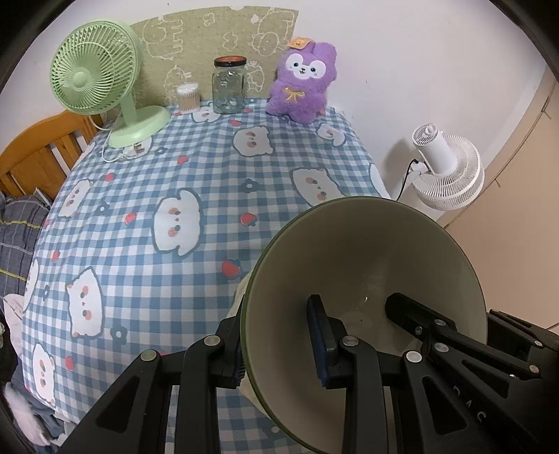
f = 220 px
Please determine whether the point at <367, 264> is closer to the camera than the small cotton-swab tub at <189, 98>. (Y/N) Y.
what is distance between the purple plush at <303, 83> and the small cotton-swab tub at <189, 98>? 26.4 centimetres.
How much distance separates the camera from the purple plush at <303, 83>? 36.6 centimetres.
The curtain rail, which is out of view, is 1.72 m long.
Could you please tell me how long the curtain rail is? 1.72 m
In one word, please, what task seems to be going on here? Grasping
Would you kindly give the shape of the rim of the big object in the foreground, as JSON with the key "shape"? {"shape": "round"}
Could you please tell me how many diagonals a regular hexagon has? A regular hexagon has nine diagonals.
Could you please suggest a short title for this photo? Gripper above a checked tablecloth
